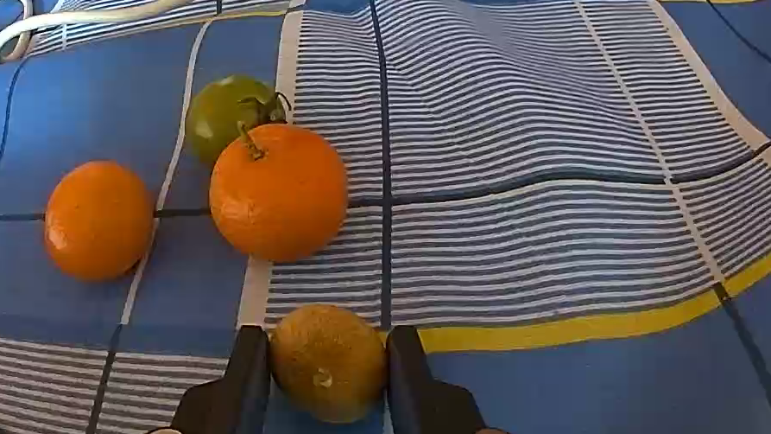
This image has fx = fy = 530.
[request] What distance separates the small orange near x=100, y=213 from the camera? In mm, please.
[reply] 147 mm
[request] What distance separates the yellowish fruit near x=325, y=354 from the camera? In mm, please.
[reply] 109 mm
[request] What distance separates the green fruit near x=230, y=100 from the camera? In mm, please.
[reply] 164 mm
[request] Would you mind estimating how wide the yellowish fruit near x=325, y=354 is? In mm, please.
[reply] 28 mm
